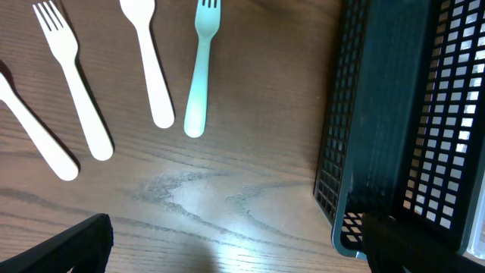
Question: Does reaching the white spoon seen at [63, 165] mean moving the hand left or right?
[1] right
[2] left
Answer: [2]

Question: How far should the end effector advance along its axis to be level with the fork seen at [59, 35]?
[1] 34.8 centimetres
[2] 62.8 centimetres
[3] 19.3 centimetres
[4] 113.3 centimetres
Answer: [3]

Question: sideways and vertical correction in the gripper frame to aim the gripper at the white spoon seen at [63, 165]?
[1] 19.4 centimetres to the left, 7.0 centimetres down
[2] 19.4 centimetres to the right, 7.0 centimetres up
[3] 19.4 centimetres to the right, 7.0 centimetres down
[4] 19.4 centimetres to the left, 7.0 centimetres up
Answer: [1]

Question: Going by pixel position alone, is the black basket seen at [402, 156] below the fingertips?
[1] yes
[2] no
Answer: [2]

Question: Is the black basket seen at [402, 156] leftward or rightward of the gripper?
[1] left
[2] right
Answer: [2]

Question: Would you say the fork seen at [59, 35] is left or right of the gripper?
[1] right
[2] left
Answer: [2]

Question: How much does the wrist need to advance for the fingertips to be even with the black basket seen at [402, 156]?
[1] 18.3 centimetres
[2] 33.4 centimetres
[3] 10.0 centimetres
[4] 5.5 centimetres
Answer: [1]

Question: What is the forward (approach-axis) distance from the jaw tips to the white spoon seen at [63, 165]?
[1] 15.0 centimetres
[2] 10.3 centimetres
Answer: [1]

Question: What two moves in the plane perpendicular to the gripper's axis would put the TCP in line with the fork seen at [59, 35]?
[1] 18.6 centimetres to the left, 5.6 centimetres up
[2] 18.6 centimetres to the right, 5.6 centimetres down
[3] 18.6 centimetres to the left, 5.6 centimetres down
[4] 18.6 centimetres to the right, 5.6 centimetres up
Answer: [1]

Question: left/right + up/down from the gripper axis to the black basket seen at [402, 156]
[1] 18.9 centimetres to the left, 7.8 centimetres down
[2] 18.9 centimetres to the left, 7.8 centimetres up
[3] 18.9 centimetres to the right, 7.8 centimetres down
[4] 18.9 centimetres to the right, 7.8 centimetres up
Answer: [3]

